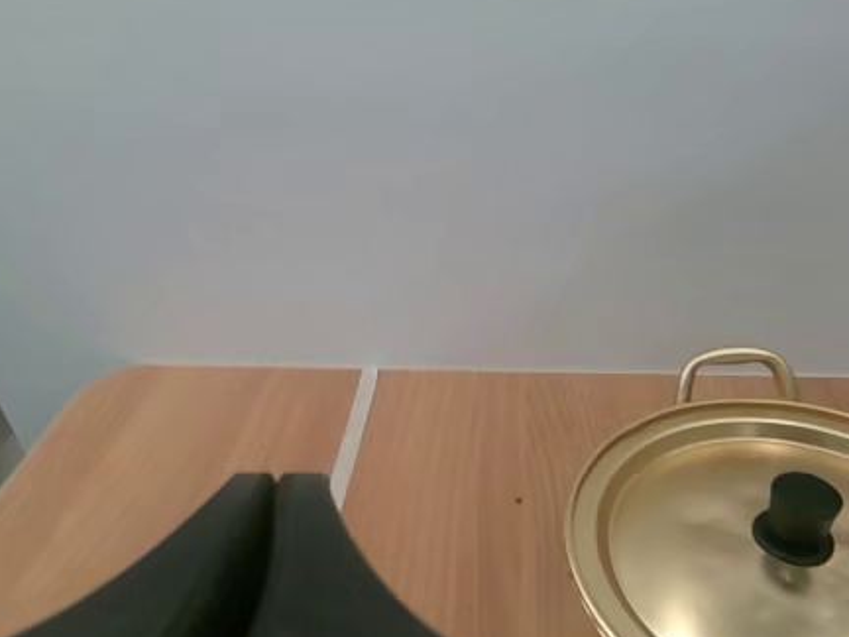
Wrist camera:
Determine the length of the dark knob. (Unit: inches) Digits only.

1.3

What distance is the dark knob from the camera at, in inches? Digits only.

10.8

